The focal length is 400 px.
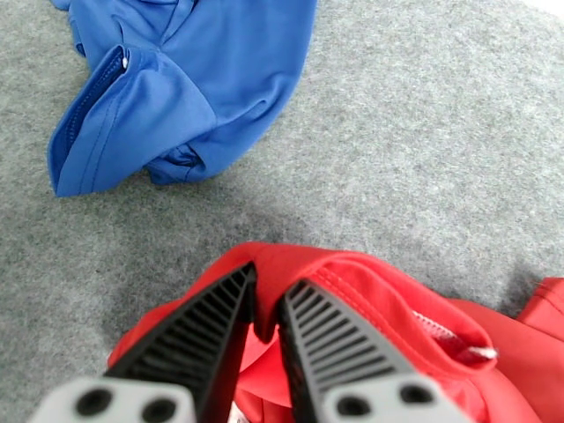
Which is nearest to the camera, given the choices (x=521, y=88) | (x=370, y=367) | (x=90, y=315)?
(x=370, y=367)

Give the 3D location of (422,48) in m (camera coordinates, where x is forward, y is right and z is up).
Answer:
(0.313, 0.114, 0.124)

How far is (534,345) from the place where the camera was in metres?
0.232

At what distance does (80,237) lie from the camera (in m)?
0.236

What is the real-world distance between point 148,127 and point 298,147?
9.7 centimetres

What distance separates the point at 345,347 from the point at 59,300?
0.191m

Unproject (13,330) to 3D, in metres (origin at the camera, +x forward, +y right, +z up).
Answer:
(0.216, -0.141, -0.066)

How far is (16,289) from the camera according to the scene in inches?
8.76

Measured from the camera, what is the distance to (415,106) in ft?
0.969

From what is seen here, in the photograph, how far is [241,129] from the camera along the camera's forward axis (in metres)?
0.261

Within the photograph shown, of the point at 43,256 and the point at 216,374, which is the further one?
the point at 43,256

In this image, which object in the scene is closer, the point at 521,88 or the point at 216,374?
the point at 216,374

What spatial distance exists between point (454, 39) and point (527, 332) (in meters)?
0.224

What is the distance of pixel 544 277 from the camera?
268 millimetres

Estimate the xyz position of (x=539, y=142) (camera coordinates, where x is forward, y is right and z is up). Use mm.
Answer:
(301, 197, 49)

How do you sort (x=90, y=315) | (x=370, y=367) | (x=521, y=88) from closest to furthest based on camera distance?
(x=370, y=367), (x=90, y=315), (x=521, y=88)

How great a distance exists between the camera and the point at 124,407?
0.071 metres

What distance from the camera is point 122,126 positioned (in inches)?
9.44

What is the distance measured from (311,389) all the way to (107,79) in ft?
0.749

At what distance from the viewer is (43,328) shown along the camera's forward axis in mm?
218

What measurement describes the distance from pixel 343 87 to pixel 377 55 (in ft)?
0.137

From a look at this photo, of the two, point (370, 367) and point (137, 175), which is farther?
point (137, 175)

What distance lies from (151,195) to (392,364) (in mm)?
196
